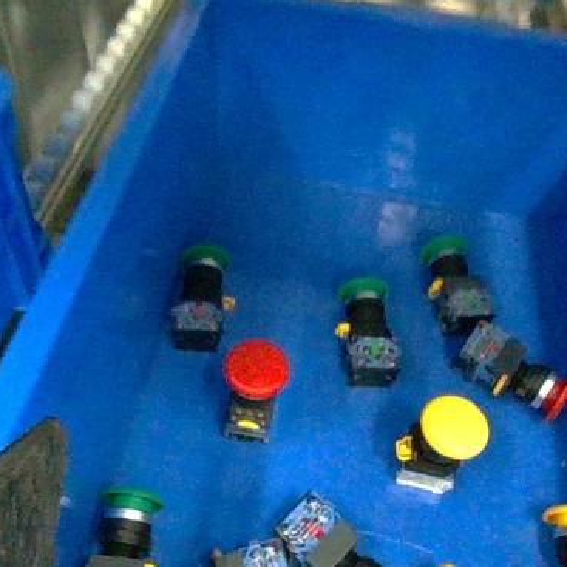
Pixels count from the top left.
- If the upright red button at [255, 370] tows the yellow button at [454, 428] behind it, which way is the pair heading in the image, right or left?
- Left
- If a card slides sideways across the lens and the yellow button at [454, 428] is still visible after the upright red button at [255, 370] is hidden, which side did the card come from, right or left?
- Left
